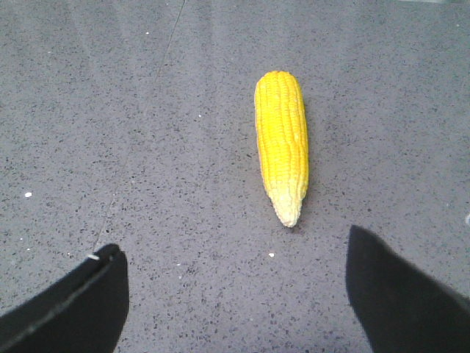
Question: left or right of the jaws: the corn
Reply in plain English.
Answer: Right!

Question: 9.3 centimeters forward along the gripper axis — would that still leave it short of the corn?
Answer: Yes

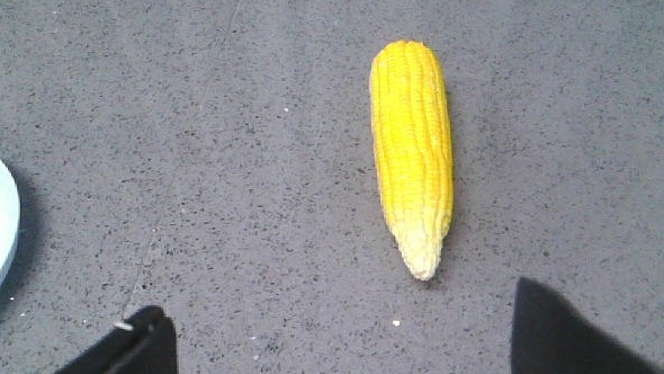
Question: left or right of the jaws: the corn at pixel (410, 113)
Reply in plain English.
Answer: Right!

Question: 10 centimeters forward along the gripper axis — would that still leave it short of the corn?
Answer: Yes

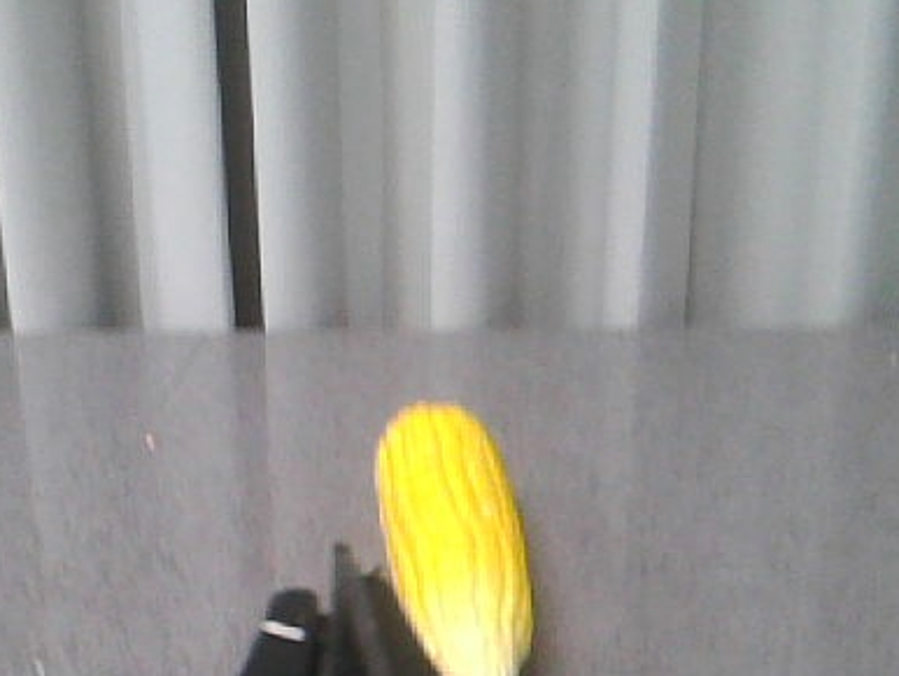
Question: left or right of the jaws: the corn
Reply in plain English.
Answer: Right!

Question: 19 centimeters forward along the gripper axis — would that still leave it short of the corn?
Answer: Yes

